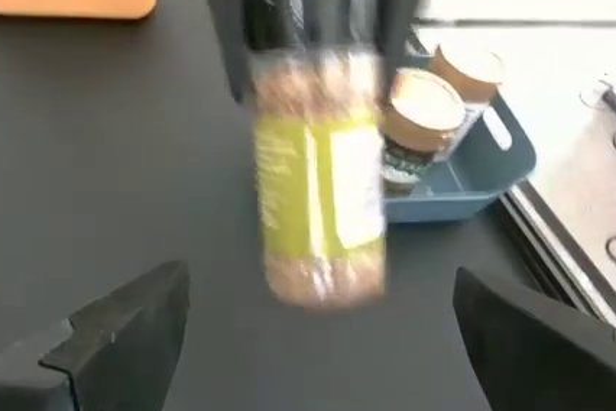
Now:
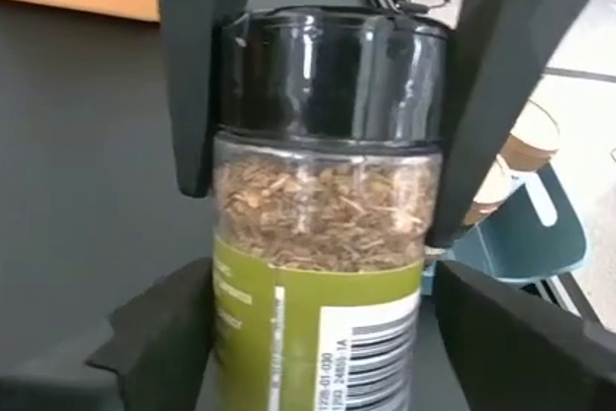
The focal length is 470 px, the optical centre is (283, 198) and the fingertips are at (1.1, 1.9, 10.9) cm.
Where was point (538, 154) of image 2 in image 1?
[485, 86]
